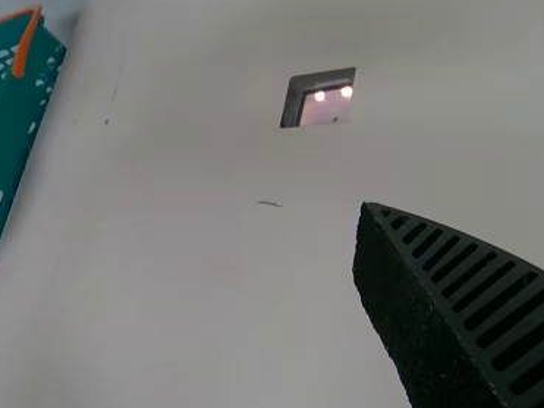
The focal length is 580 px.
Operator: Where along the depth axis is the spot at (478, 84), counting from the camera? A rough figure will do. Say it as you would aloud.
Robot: Forty-two centimetres.
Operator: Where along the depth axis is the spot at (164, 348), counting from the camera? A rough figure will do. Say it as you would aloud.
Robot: Forty-seven centimetres.
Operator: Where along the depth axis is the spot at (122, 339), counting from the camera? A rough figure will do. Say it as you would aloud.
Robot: Fifty centimetres.
